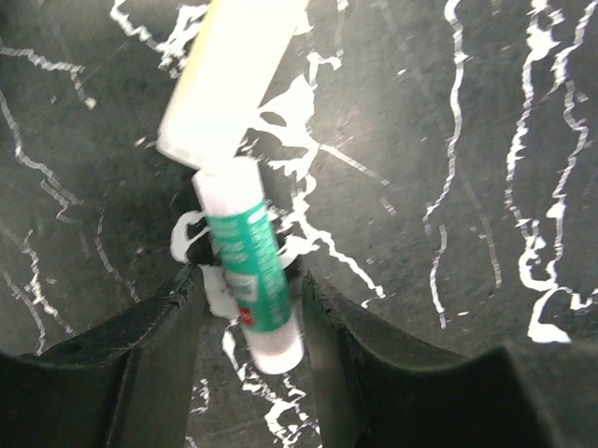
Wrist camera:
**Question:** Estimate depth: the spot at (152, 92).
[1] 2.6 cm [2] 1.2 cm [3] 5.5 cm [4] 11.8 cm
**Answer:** 4

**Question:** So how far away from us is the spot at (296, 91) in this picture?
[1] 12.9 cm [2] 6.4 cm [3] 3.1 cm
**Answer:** 1

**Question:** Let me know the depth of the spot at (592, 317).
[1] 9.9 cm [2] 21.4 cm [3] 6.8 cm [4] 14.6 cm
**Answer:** 2

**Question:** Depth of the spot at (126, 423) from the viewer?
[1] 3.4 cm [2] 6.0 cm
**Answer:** 2

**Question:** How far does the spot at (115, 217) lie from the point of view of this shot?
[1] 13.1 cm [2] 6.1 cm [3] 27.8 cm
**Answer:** 1

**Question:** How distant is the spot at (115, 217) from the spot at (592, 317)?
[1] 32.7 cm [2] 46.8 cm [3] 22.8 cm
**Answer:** 3

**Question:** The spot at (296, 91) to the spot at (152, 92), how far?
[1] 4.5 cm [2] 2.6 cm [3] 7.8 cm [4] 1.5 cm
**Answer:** 1

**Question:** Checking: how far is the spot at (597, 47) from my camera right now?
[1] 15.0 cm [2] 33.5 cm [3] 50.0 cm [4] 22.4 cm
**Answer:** 1

